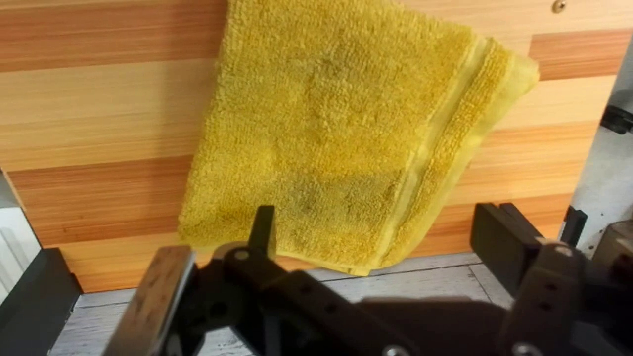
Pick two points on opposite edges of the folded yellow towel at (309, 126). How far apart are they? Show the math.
Actual span ≈ 16.6 cm
Edge pixels: (210, 103), (468, 164)
Span in pixels = √((468 − 210)² + (164 − 103)²) = 265 px
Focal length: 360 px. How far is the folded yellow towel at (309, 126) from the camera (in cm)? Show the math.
Distance = focal length × actual span ÷ span in pixels = 360 × 16.6 ÷ 265 = 22.6 cm
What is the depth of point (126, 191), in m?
0.240
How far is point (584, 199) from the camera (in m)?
1.026
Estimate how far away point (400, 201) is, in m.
0.248
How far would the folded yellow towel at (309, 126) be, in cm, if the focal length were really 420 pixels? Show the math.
Distance = focal length × actual span ÷ span in pixels = 420 × 16.6 ÷ 265 = 26.3 cm
